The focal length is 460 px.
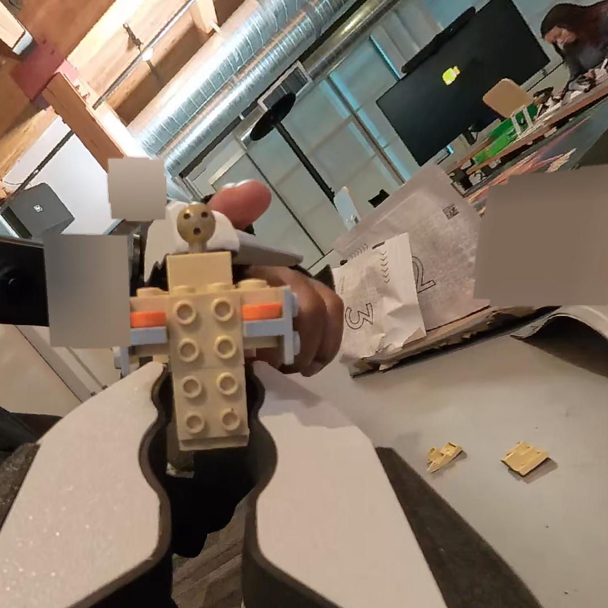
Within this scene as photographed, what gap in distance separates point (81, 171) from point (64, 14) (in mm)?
1568

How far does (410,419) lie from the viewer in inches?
15.01

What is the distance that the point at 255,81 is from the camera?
556.0cm

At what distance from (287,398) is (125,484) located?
45 mm

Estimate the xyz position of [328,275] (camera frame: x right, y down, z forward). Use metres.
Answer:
(0.020, -0.022, 0.520)

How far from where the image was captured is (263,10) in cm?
478.7

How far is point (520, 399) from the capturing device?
1.028 ft

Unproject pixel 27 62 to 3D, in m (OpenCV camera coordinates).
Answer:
(-1.792, -1.509, 3.021)

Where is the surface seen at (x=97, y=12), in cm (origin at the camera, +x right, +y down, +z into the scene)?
(-131.2, -174.2, 305.9)

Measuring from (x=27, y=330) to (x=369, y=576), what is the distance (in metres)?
3.620

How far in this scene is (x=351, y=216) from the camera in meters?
2.534

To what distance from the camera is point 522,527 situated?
0.211 meters

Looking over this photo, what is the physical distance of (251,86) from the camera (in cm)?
558.7

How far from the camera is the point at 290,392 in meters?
0.112

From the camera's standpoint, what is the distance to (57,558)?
5.8 centimetres

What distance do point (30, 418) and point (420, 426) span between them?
34.6 centimetres
